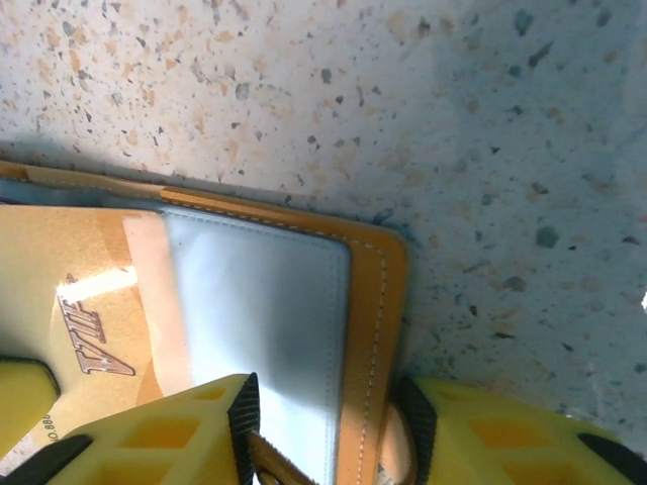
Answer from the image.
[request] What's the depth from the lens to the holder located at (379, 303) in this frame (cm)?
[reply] The camera sees the holder located at (379, 303) at a depth of 8.1 centimeters.
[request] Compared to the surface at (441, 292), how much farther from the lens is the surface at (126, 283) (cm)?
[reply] Relative to the camera, the surface at (126, 283) is deeper than the surface at (441, 292) by 2.6 centimeters.
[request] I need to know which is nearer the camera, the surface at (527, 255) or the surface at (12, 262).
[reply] In the depth comparison of the surface at (527, 255) and the surface at (12, 262), the closer one is the surface at (527, 255).
